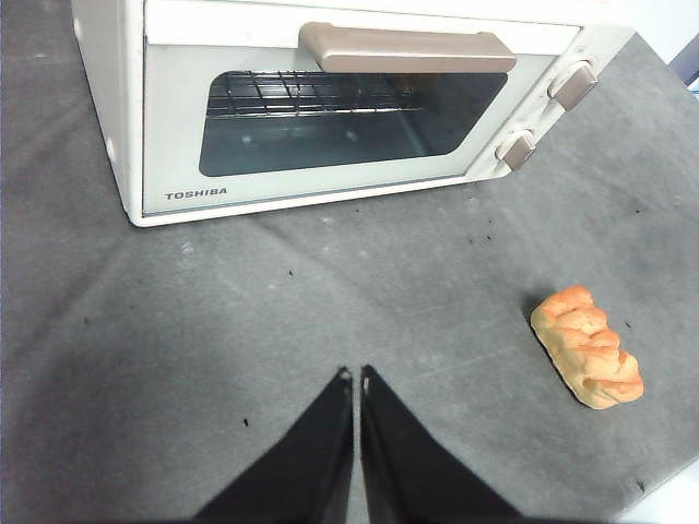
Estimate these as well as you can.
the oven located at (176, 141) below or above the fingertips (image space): above
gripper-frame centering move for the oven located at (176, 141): 10 cm to the left and 4 cm up
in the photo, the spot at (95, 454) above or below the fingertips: below
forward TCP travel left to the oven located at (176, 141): 18 cm
